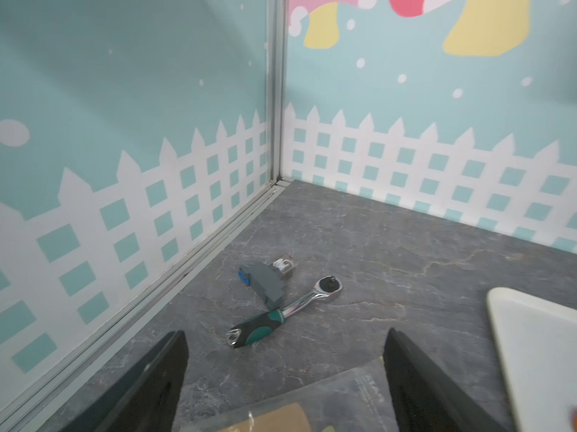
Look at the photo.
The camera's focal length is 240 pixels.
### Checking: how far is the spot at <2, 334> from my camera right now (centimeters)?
22.3 centimeters.

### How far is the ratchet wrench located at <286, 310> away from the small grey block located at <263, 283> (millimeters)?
41 millimeters.

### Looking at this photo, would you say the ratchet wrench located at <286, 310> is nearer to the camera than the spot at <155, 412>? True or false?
False.

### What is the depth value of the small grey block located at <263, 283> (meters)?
0.298 meters.

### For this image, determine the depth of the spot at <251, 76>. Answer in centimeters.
46.1 centimeters.

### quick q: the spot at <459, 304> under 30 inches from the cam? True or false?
True.

